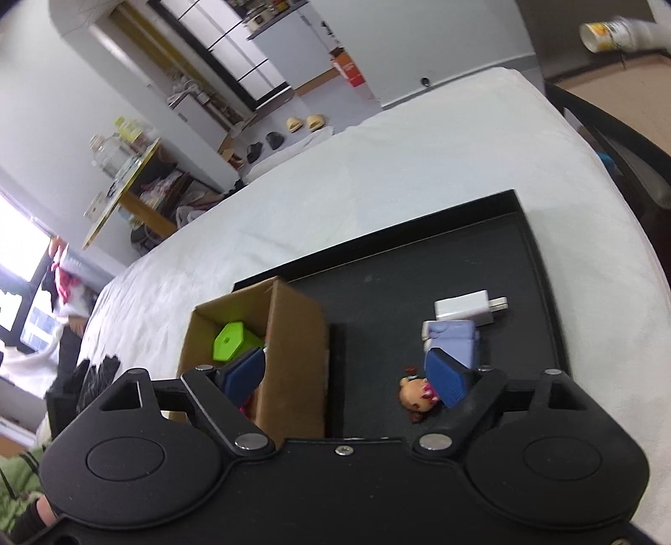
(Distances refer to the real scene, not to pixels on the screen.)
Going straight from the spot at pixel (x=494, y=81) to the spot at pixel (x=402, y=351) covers 483 mm.
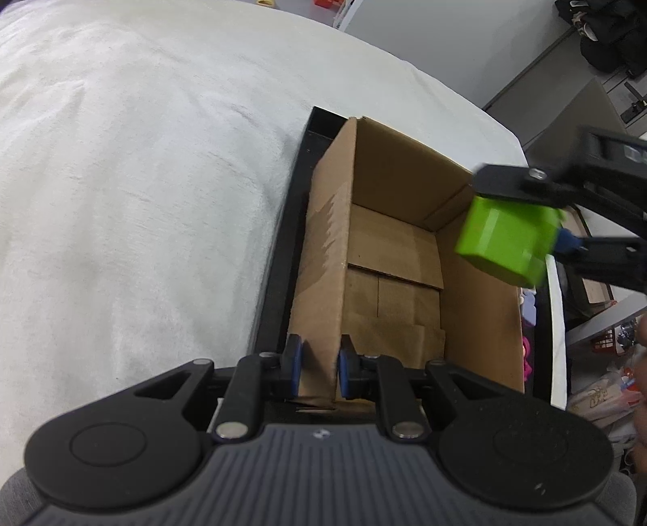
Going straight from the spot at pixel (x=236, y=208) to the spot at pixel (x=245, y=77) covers 207 mm.
